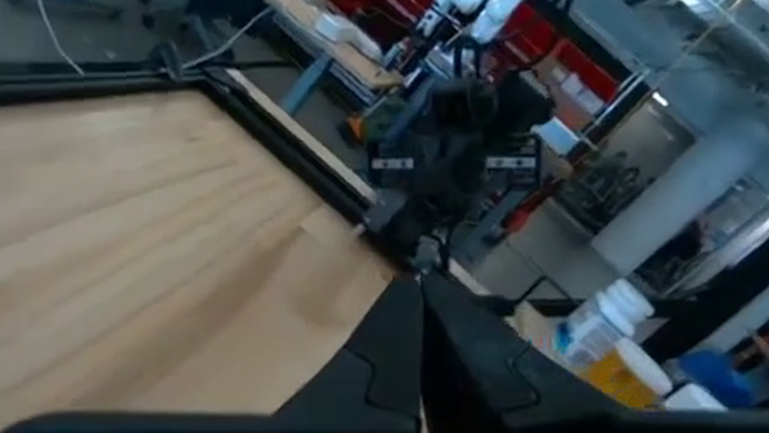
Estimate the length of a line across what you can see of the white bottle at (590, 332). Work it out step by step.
True size: about 8.5 cm
Edge pixels: (563, 353), (640, 295)
Apparent size = sqrt((640 - 563)^2 + (353 - 295)^2) = 96 px
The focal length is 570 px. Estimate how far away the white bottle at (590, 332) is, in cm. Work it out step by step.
Depth = focal length * true size / apparent size = 570 * 8.5 / 96 = 50.5 cm
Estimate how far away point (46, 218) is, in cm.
43.7
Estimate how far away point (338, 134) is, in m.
4.037
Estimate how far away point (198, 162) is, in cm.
66.5
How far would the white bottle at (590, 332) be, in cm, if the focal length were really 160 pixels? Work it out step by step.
Depth = focal length * true size / apparent size = 160 * 8.5 / 96 = 14.2 cm
